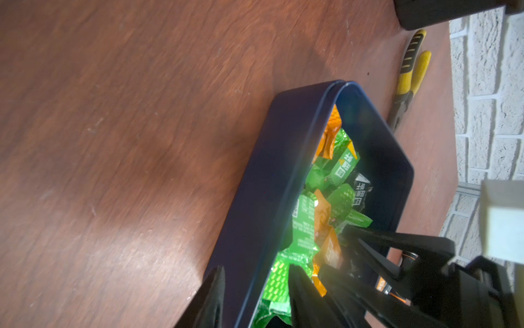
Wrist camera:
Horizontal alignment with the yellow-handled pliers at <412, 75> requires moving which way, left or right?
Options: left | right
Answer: right
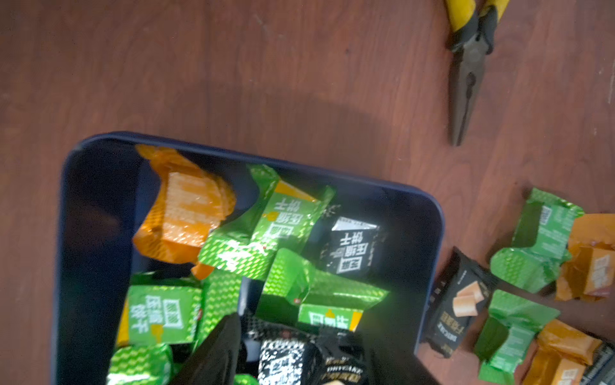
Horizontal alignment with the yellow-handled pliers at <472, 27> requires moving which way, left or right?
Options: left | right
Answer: right
